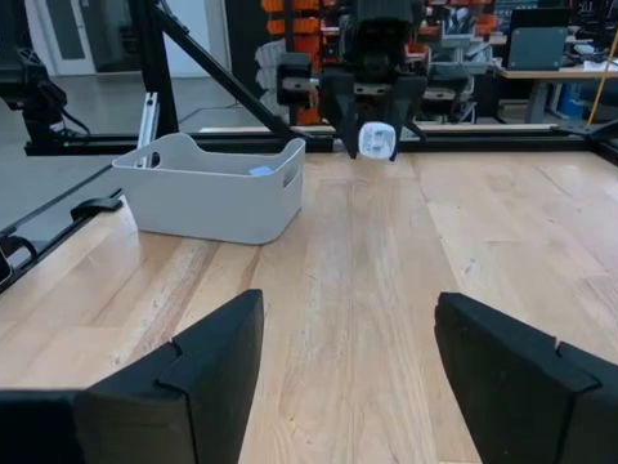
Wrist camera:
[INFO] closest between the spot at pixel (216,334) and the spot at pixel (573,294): spot at pixel (216,334)
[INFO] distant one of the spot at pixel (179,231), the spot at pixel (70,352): spot at pixel (179,231)
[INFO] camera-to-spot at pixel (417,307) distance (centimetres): 35.2
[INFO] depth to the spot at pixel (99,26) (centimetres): 461.8
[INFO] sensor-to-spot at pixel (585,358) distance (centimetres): 6.7
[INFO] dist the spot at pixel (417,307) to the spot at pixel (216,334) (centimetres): 29.9
